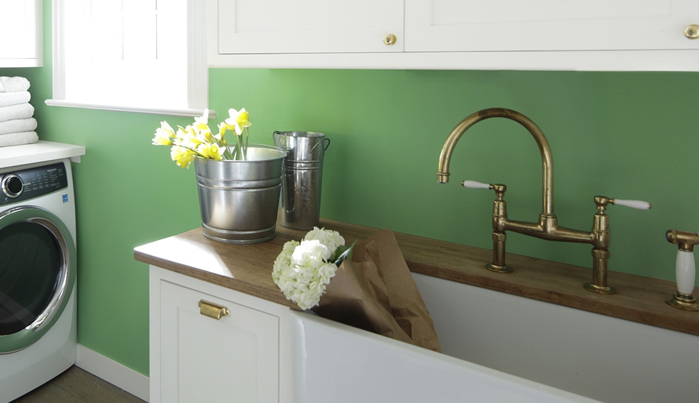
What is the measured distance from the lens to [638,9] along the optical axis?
994 mm

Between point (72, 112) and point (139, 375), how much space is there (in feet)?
3.89

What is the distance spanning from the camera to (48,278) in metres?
2.61

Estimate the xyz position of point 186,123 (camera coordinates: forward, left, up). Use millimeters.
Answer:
(2242, 611, 294)

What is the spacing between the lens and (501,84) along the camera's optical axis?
1503mm

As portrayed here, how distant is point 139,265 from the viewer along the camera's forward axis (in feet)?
8.30

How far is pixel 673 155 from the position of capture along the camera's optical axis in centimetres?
130

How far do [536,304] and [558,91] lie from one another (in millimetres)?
520

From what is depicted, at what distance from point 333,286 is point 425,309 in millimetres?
260

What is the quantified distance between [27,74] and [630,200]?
272 centimetres

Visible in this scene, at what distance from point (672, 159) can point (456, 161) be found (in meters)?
0.54

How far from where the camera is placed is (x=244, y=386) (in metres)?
1.38

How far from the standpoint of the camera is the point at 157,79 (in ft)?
7.97

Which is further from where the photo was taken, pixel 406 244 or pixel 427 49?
pixel 406 244

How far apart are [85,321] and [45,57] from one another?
122 cm

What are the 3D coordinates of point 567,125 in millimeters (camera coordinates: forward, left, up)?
(1425, -536, 186)

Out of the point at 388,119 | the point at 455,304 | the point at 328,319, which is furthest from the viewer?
the point at 388,119

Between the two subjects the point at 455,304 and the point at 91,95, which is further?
the point at 91,95

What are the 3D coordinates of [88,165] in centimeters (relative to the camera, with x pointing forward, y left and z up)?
(267, 116, 16)

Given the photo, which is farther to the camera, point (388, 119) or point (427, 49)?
point (388, 119)

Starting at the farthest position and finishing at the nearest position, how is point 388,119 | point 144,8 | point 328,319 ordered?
point 144,8 > point 388,119 > point 328,319

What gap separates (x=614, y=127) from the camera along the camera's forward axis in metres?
1.36

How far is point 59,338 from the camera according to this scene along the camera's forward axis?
2.73 meters
